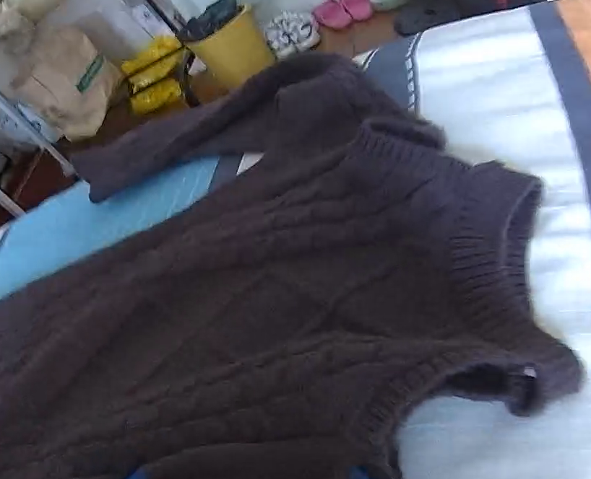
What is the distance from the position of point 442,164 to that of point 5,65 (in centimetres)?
198.8

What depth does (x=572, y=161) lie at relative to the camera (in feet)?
1.151

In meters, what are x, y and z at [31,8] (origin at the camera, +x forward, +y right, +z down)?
(1.811, -0.982, -0.966)

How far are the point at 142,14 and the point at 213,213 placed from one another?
1659 mm

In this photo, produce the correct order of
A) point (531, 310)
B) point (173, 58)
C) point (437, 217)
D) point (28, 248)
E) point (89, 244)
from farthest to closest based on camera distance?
point (173, 58), point (28, 248), point (89, 244), point (437, 217), point (531, 310)

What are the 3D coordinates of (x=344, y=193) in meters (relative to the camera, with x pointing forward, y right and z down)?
(0.411, 0.038, -0.035)

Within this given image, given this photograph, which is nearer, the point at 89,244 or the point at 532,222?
the point at 532,222

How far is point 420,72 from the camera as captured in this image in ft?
1.644

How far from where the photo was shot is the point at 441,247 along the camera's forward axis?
34.3 centimetres

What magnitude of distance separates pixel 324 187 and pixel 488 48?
9.01 inches

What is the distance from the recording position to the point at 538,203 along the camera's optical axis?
33.9 centimetres

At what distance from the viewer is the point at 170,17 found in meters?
1.788

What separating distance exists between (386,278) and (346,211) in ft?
0.224

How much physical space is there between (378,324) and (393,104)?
0.218 meters

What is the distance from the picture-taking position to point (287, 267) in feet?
1.321

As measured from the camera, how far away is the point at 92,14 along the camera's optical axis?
185.1 centimetres

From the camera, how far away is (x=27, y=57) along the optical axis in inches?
69.21

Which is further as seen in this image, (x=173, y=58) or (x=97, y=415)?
(x=173, y=58)

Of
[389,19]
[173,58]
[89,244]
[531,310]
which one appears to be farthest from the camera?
[173,58]

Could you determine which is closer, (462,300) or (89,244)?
(462,300)

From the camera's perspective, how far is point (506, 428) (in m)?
0.261

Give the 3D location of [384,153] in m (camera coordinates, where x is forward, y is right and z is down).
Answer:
(0.392, 0.065, -0.065)

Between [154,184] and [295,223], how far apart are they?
0.257 meters
